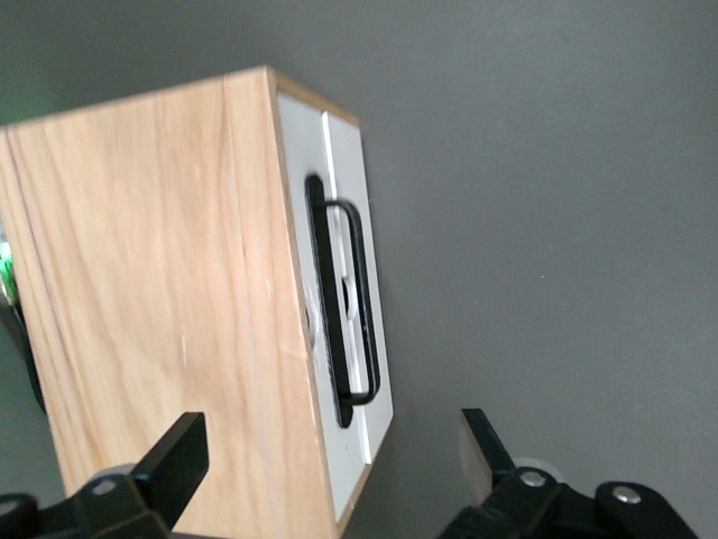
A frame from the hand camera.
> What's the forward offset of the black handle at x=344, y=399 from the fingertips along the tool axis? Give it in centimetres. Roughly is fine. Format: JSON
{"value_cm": 18}
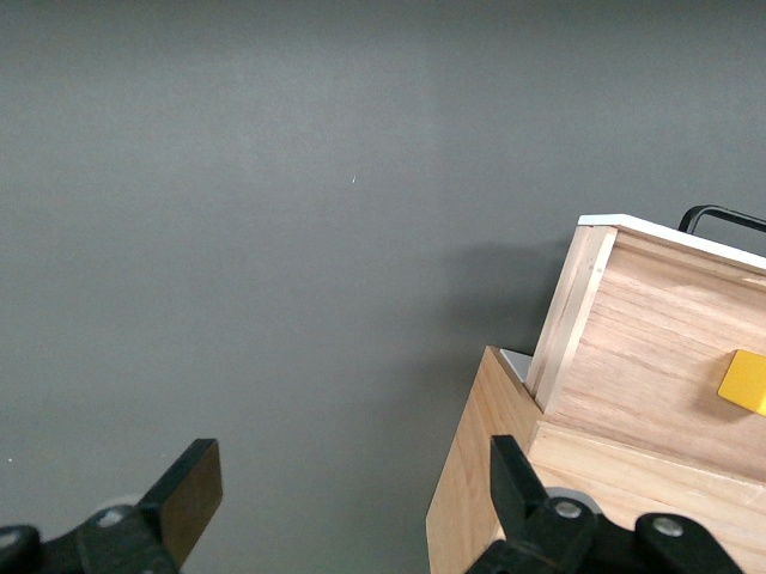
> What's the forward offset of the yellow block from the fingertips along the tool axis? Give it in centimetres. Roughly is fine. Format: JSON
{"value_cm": 25}
